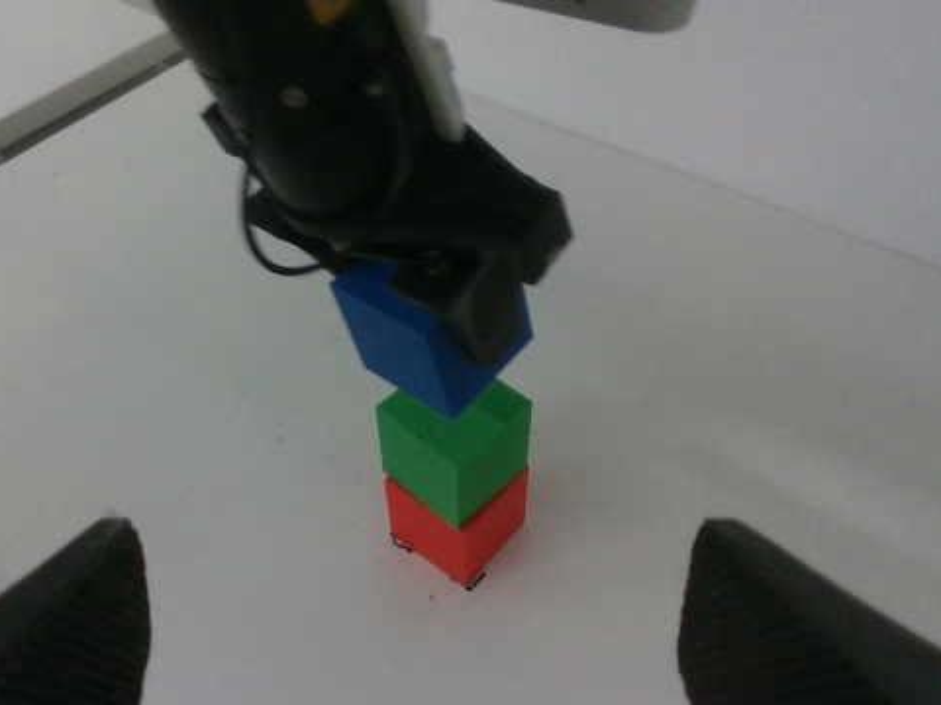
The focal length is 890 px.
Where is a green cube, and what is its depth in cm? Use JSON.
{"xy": [455, 459], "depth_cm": 37.4}
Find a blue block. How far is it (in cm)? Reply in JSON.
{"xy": [412, 353], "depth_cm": 32.1}
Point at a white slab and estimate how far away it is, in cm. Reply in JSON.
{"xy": [46, 369], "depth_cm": 57.5}
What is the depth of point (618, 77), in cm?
63.8
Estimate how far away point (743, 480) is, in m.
0.48
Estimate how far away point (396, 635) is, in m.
0.43
